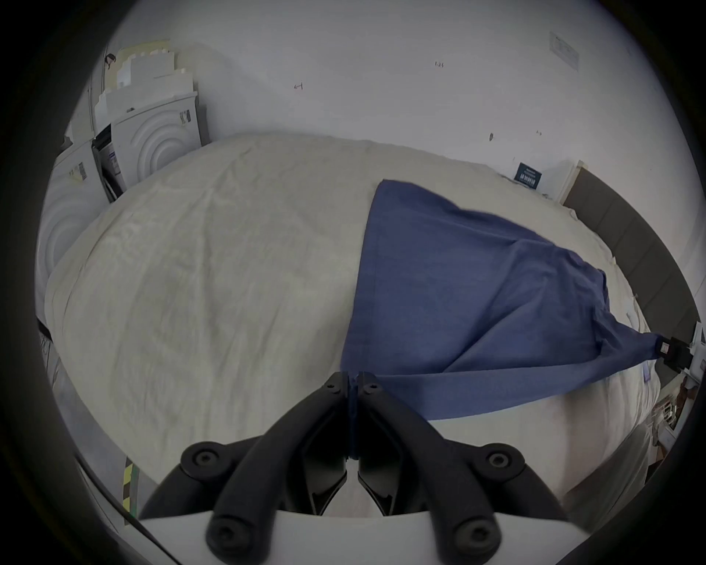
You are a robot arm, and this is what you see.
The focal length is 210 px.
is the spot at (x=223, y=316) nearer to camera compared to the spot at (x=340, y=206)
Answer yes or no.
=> Yes.
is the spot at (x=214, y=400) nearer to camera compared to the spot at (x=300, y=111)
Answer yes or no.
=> Yes.
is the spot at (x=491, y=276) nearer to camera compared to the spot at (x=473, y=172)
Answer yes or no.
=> Yes.
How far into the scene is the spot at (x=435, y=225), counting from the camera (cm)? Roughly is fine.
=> 32cm.
